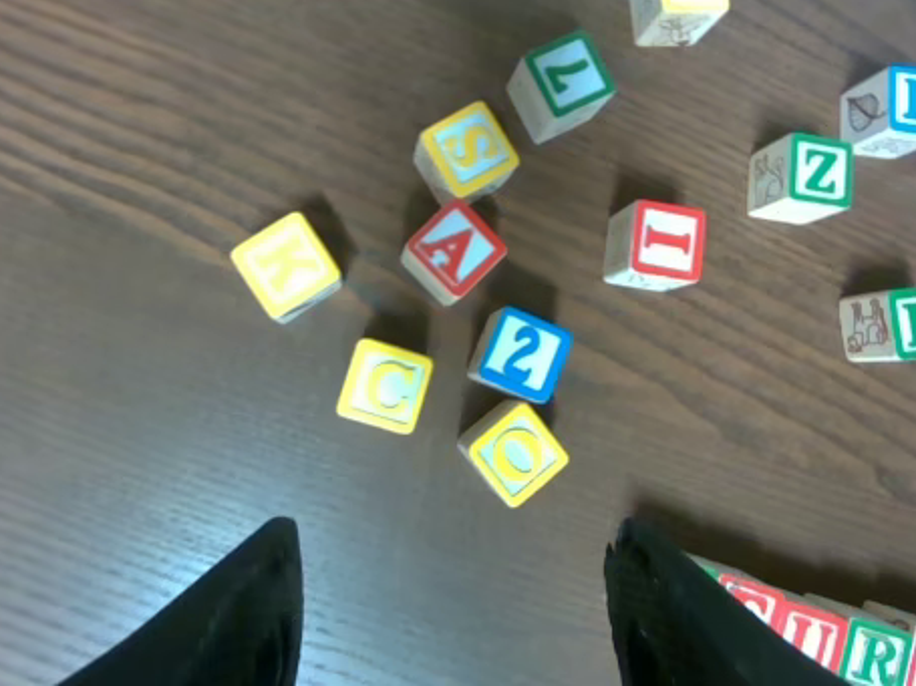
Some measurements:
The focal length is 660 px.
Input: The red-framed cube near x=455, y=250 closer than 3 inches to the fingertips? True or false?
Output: False
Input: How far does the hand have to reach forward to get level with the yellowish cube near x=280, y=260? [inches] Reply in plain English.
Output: Moving straight along its axis, the tool tip reaches the level of the yellowish cube near x=280, y=260 after 6.2 inches.
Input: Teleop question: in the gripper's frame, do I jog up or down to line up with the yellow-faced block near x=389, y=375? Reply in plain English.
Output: In the end effector's frame, pointing straight at the yellow-faced block near x=389, y=375 requires the gripper to move down.
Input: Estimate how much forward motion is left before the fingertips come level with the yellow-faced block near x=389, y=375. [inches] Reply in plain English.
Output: Ignoring sideways offset, the yellow-faced block near x=389, y=375 is ahead of the fingertips along the gripper's pointing direction by 5.5 inches.
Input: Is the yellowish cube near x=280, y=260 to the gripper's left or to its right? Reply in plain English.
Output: The lateral correction needed for the yellowish cube near x=280, y=260 is to the left.
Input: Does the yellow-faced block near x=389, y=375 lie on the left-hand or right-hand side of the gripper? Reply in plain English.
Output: In this image, the yellow-faced block near x=389, y=375 sits on the gripper's left.
